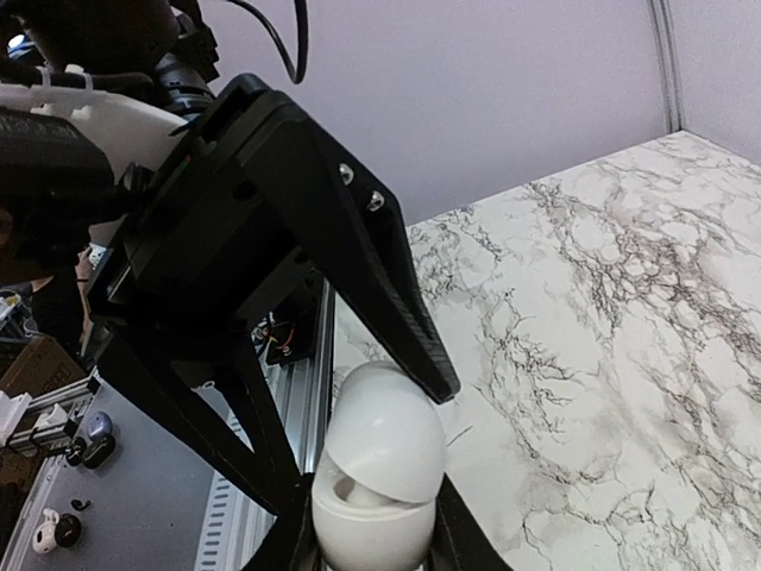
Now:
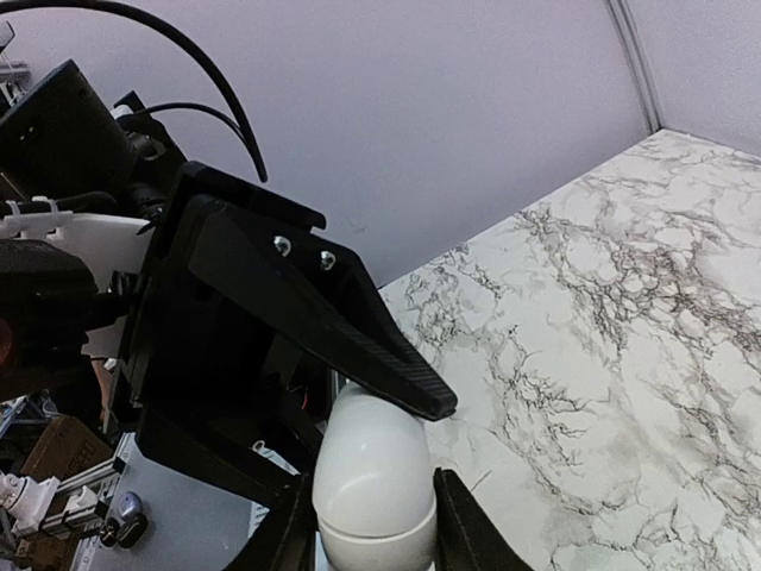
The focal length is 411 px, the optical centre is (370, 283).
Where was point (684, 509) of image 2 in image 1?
[660, 492]
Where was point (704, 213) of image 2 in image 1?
[713, 215]
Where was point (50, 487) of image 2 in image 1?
[22, 402]
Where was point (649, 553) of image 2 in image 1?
[622, 531]
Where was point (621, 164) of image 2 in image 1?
[637, 155]
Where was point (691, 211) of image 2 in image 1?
[700, 210]
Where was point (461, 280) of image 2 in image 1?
[463, 238]
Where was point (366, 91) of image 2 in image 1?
[395, 39]
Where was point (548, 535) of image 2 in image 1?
[523, 499]
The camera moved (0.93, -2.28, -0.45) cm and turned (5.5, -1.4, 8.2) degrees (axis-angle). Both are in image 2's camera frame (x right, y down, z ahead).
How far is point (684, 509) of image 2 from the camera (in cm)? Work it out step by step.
Match in image 1: (660, 492)
Lens distortion: too large to triangulate
Depth ≈ 19.9 cm
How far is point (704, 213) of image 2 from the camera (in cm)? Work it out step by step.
Match in image 1: (713, 215)
Lens distortion: too large to triangulate
Depth ≈ 39.7 cm
